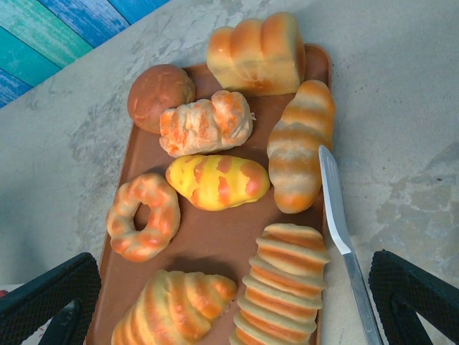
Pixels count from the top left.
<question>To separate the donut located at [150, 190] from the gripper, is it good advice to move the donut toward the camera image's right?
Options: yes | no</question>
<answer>no</answer>
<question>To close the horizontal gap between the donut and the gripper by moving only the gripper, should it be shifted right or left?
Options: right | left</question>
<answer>left</answer>
